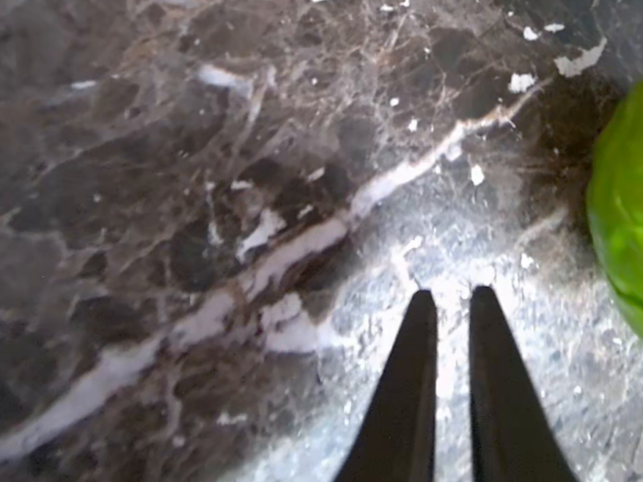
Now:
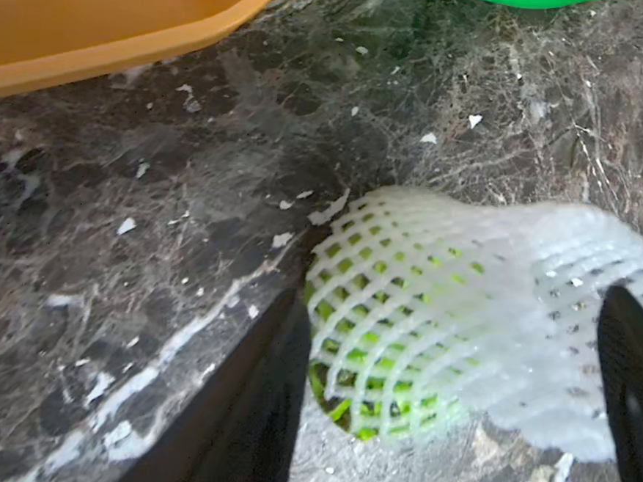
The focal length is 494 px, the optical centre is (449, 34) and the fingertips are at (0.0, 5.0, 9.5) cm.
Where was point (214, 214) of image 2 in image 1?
[441, 16]
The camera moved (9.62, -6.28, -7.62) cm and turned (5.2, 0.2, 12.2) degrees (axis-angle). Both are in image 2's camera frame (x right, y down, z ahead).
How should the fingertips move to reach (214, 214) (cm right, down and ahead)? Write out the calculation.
Match in image 1: (441, 16)
Lens distortion: small
Corrected for the turn = (441, 16) rotated by (-5.2, -0.2, -12.2) degrees = (440, 63)
Disparity in x = 440 - 214 = 226 px
Pixels from centre = 440 - 449 = -9 px
Depth = (focal length * move right - pixels from centre * move ahead) / disparity = (494 * 9.62 - (-9) * (-7.62)) / 226 = (4752.28 - 68.58) / 226 = 4683.7 / 226 = 20.7 cm
Right of the camera: about -9.8 cm
Down from the camera: about 7.1 cm
Offset = (right, down, depth) - fingertips = (-9.8, 7.1, 20.7) - (0.0, 5.0, 9.5) = (-9.8, 2.1, 11.2) cm
Between the fingers? no
